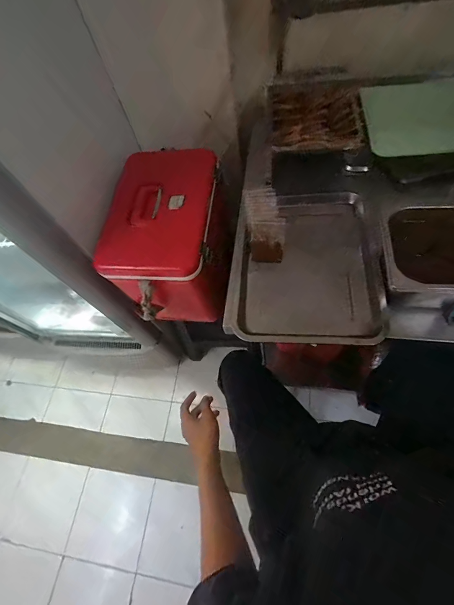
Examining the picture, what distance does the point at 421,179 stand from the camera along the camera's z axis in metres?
0.652

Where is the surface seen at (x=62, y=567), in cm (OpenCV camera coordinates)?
(-60.2, 97.4, 108.2)

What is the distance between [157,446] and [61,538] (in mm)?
461

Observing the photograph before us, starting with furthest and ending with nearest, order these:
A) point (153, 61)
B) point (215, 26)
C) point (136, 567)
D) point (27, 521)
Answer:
point (27, 521) > point (136, 567) > point (153, 61) > point (215, 26)

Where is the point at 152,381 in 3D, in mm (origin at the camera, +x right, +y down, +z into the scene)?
(-345, 368, 1371)

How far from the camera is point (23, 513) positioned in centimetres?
119.5

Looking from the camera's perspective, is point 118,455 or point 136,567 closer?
point 136,567

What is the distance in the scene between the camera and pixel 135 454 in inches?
49.42

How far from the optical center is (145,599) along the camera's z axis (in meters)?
1.011

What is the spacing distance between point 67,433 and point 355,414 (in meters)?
1.212

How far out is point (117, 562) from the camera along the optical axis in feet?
3.497

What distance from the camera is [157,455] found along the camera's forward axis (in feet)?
4.095

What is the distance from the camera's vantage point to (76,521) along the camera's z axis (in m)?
1.153

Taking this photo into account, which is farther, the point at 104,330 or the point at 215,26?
the point at 104,330

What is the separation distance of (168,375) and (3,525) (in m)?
0.863

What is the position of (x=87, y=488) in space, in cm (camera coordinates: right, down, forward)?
(-56.7, 76.0, 120.3)

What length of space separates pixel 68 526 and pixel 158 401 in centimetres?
55.5

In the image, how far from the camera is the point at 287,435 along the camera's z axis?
1.974 ft

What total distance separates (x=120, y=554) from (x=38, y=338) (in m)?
0.855

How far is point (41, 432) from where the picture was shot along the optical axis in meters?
1.345

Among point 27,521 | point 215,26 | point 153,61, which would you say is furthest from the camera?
point 27,521

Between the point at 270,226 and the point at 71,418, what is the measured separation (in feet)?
4.220

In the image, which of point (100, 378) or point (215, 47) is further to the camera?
point (100, 378)
